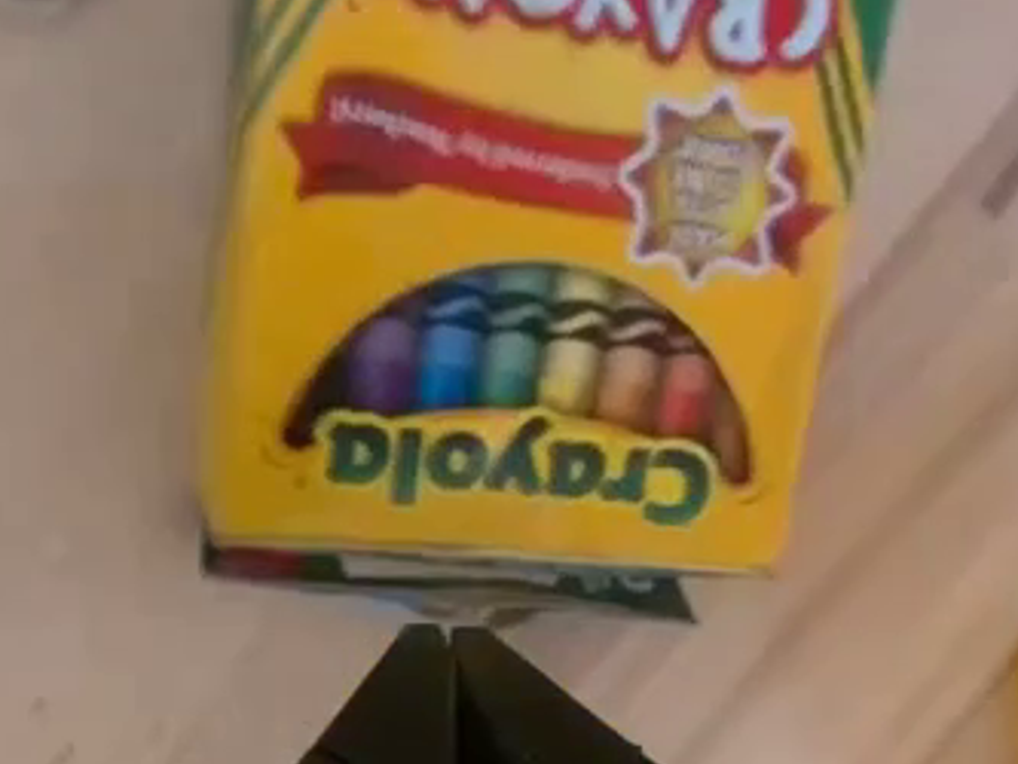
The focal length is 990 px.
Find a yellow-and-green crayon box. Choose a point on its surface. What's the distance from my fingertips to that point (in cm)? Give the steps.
Where the fingertips would meet: at (461, 665), depth ~ 10.9 cm
Yellow-and-green crayon box: at (512, 246), depth ~ 10.8 cm
Ahead = object depth - fingertip depth = 10.8 - 10.9 = -0.1 cm
Right of the fingertips ~ 0.5 cm
Down from the fingertips ~ -4.6 cm
Total distance = sqrt(ahead**2 + right**2 + down**2) = sqrt((-0.1)**2 + 0.5**2 + (-4.6)**2) = 4.6 cm
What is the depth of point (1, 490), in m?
0.128
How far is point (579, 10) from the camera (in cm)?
10.3
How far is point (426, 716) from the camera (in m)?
0.081
